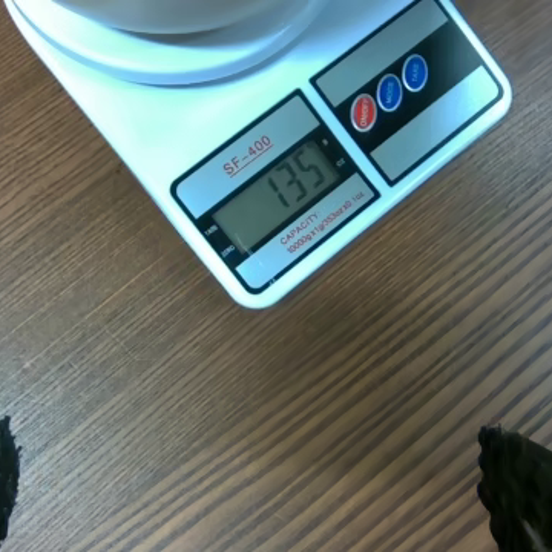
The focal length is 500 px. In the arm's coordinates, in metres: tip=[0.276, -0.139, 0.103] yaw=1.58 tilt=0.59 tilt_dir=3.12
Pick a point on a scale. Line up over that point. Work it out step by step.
Scale: at (281, 120)
Going straight down, the gripper lands at: (255, 393)
Error right in the picture ≈ 0.010 m
Error up in the picture ≈ 0.109 m
Picture right, in the arm's axes = (cos(yaw), sin(yaw)) = (cos(1.58), sin(1.58)) = (-0.009, 1.000)
Picture up, in the arm's axes = (-sin(yaw), cos(yaw)) = (-1.000, -0.009)
Move = error right * picture right + error up * picture up = 0.010 * (-0.009, 1.000) + 0.109 * (-1.000, -0.009) = (-0.109, 0.009) m
Target = tip + move = (0.276, -0.139) + (-0.109, 0.009) = (0.167, -0.130) m
Length of the move = sqrt((-0.109)^2 + 0.009^2) = 0.109 m
Lined up before moving (within 0.02 m)? 0.109 >= 0.02, so no
